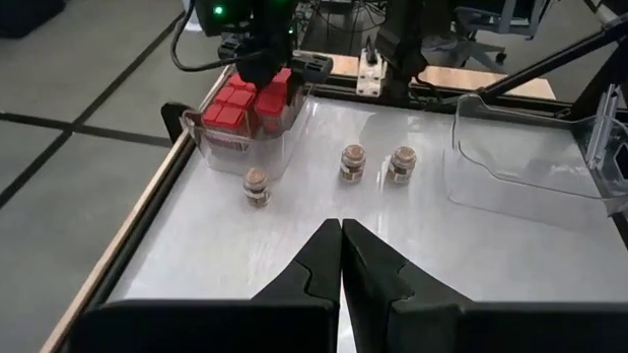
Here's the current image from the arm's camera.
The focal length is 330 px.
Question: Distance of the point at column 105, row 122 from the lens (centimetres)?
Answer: Approximately 194.1 cm

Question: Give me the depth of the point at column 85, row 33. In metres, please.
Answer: Approximately 2.607 m

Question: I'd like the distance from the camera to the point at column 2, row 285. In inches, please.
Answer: Approximately 51.2 in

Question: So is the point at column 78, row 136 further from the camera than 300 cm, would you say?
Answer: No

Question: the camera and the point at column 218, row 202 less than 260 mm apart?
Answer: No

